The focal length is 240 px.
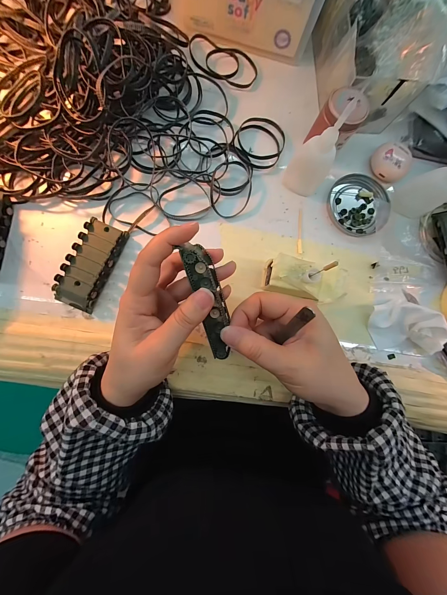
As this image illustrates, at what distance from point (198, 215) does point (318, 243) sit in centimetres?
15.0

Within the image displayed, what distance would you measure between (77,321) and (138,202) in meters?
0.153

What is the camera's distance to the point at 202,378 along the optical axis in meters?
0.264

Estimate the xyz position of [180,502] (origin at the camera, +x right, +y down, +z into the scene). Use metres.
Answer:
(-0.067, 0.321, 0.374)

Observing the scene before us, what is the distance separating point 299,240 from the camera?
0.293m

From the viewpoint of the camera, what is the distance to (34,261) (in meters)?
0.264

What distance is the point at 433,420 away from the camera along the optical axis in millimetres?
284

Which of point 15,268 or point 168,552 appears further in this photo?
point 168,552

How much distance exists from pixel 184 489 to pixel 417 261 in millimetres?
470

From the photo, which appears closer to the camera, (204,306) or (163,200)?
(204,306)

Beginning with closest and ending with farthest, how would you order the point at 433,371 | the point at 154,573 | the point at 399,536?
the point at 399,536 < the point at 433,371 < the point at 154,573

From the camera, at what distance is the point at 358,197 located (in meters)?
0.309

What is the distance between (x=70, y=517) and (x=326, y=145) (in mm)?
430

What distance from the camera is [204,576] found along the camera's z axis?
0.332 meters

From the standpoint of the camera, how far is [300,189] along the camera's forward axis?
0.287m

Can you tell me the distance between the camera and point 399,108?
290 millimetres

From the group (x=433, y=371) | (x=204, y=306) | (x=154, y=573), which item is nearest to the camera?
(x=204, y=306)

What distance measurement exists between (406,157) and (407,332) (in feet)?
0.714

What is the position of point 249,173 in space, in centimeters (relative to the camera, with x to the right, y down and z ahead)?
(3.1, -15.2, 29.2)

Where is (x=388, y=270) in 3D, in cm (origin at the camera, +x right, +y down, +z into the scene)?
(20.0, -3.3, 29.0)

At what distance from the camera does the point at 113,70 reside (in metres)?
0.244

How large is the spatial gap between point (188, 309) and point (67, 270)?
0.164 m

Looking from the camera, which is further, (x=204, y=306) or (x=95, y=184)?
(x=95, y=184)
